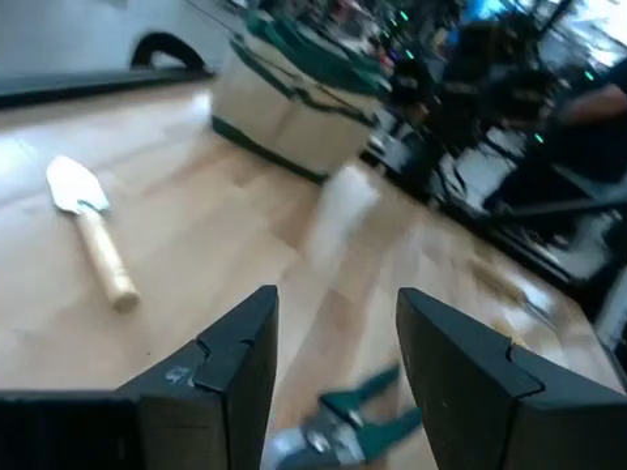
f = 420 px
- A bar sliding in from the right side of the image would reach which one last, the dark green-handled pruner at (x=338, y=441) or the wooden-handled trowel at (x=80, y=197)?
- The wooden-handled trowel.
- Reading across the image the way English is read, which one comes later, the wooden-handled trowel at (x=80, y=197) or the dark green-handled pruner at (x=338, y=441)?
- The dark green-handled pruner.
